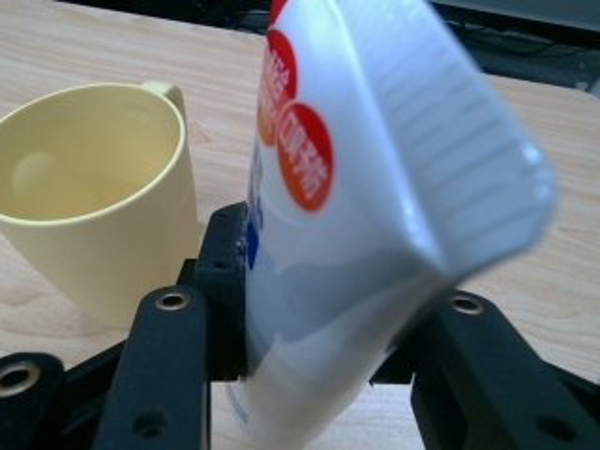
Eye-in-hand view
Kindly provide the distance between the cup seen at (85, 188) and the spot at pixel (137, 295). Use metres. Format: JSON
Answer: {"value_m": 0.071}
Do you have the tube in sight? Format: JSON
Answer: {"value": true}
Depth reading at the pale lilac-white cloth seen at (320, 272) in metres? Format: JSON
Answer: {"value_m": null}
